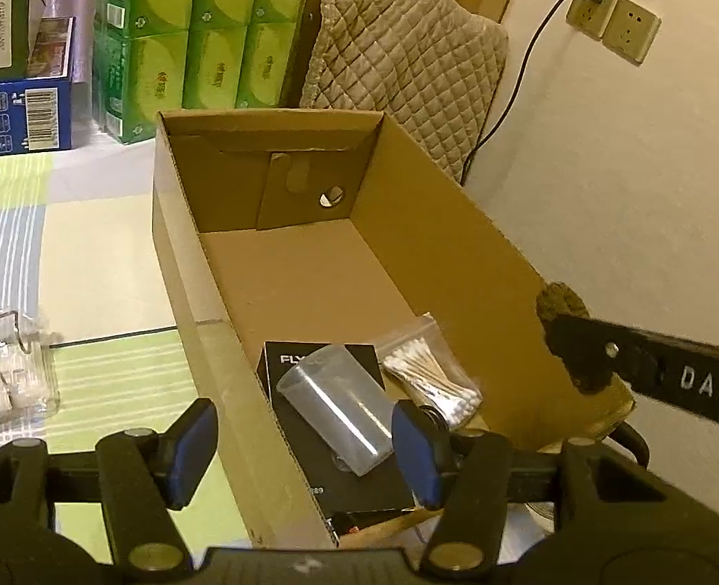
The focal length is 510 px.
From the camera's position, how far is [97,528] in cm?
25.9

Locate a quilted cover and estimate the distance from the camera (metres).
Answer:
(403,56), 0.771 metres

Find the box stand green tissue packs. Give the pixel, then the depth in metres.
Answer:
(197, 22), 0.495 metres

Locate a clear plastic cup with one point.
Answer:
(335, 411)

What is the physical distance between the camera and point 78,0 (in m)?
1.119

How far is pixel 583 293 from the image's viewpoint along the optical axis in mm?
838

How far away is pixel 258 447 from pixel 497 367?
0.723 feet

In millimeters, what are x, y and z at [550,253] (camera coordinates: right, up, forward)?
(348, 69, 890)

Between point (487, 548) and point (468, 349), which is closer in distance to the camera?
point (487, 548)

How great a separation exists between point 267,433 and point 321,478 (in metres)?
0.086

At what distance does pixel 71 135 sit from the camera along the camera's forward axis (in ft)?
1.591

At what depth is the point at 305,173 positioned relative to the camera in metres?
0.468

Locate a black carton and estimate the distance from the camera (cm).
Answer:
[393, 493], 28.6 cm

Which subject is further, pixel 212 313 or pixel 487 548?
pixel 212 313

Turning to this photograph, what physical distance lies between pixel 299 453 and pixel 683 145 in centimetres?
69.5

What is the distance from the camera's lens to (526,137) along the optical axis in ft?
2.920

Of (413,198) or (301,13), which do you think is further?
(301,13)

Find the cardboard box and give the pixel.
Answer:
[465,242]

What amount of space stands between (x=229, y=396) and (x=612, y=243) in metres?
0.722

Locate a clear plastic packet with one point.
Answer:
(8, 373)

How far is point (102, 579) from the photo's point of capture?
51mm

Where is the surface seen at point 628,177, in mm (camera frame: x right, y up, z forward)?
(433, 179, 729)

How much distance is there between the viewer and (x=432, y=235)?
17.27 inches
